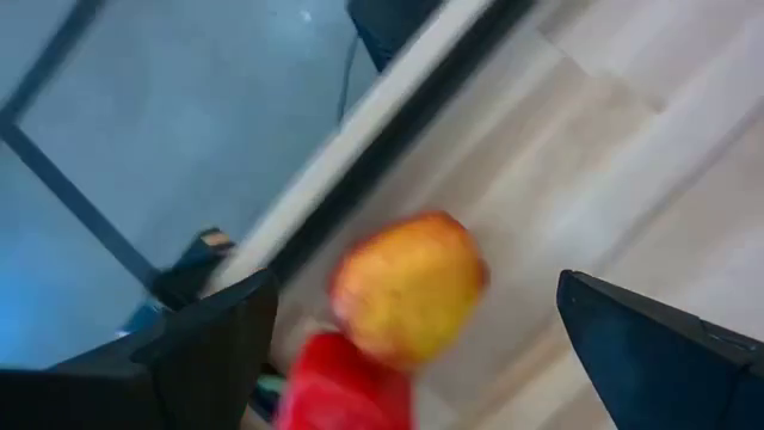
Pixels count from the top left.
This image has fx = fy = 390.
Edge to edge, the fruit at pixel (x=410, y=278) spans 7.6 centimetres.
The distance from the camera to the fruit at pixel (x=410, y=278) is 18.0 centimetres.
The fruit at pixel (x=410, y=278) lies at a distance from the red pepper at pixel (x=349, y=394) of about 7.1 centimetres.
